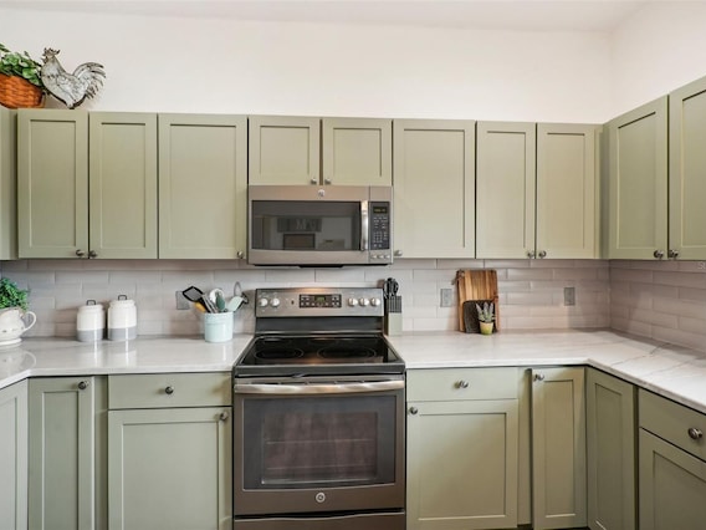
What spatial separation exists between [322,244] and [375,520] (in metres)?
1.35

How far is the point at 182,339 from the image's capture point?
216cm

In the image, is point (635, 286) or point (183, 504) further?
point (635, 286)

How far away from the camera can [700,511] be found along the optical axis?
1.28 meters

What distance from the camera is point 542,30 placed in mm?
2434

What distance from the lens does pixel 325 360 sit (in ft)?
6.06

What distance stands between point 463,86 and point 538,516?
7.95 ft

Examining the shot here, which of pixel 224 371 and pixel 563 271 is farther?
pixel 563 271

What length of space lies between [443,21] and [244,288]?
81.4 inches

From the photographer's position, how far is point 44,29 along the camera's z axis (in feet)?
7.12

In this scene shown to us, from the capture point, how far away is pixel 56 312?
2.21 metres

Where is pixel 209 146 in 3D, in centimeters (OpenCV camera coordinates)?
(-78, -64, 199)

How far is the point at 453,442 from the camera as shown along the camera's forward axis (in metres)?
1.77

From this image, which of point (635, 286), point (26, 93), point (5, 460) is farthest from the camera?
point (635, 286)

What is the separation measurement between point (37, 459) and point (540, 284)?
2.86 metres

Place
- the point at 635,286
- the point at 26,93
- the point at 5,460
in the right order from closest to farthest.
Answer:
the point at 5,460, the point at 26,93, the point at 635,286

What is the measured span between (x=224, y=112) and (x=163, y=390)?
5.31 ft

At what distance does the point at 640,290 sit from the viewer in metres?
2.28

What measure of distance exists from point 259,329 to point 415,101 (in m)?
1.73

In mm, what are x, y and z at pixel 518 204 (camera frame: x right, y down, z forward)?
(949, -346, 2158)

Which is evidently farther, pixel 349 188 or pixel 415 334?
pixel 415 334

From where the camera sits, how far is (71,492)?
1.60 metres

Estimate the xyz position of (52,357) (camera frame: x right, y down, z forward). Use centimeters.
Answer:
(-144, 44, 175)
